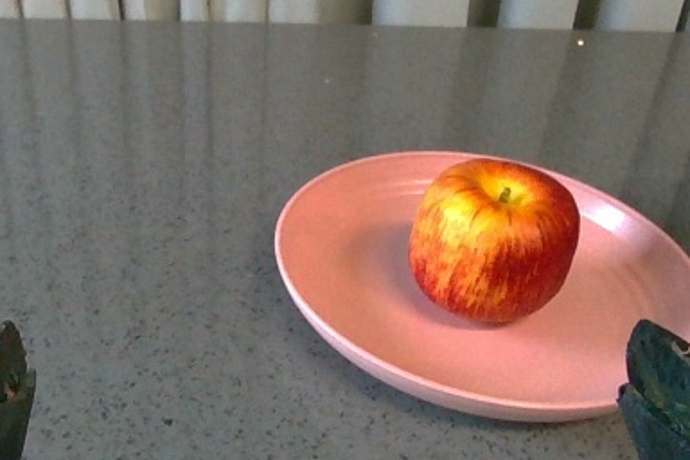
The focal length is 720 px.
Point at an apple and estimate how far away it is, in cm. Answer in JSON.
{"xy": [496, 238], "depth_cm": 29.1}
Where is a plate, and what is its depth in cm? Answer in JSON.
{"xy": [358, 315], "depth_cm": 33.1}
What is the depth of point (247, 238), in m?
0.393
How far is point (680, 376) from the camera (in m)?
0.086
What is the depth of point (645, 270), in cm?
34.5
